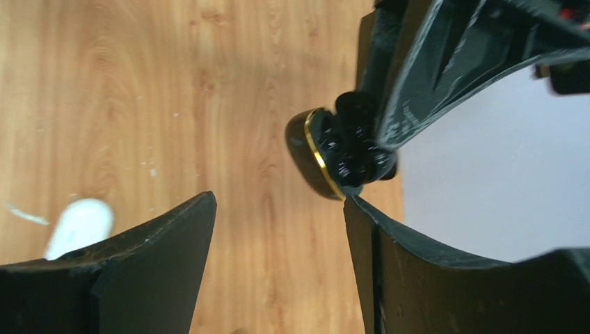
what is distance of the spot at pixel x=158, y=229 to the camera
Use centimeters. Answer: 9.7cm
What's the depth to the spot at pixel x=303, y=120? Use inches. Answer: 5.9in
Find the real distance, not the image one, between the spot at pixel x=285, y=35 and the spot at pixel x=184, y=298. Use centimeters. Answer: 42.5cm
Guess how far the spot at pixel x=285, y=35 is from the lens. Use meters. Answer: 0.453m
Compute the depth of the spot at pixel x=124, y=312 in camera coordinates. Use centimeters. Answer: 7.1cm
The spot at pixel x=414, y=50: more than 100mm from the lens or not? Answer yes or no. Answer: yes
